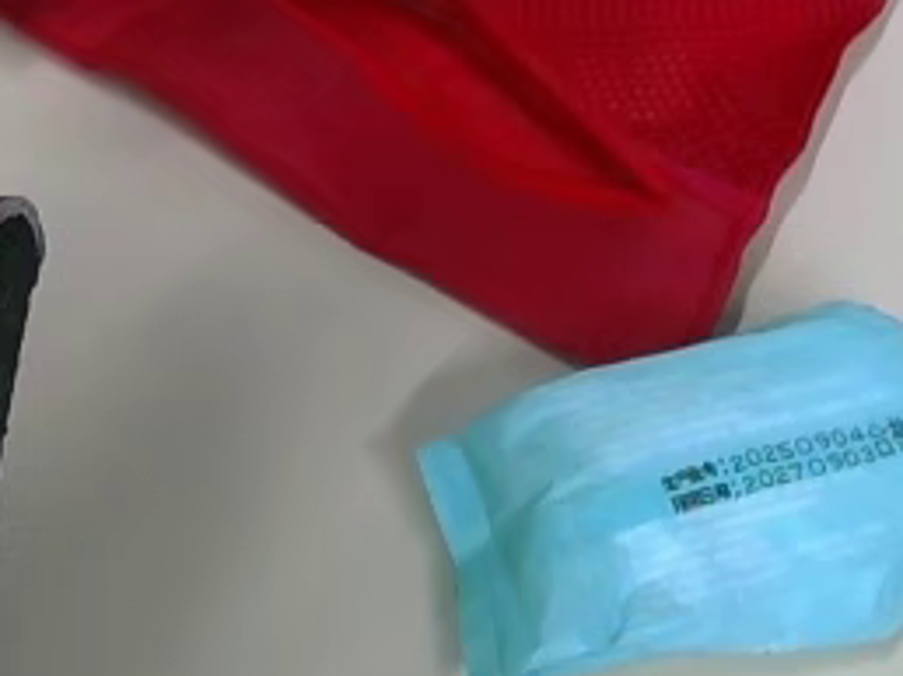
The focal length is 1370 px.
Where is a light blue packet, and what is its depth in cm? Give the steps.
Position in the image: (764, 492)
Opposite edges: (682, 353), (761, 651)
Size in the image = √((761 − 682)² + (651 − 353)²) = 308 px
Real size ≈ 4.7 cm
Distance from the camera = focal length × real size / size in the image = 1370 × 4.7 / 308 = 20.9 cm
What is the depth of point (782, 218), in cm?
27.8
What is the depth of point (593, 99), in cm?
28.5
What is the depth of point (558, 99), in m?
0.283
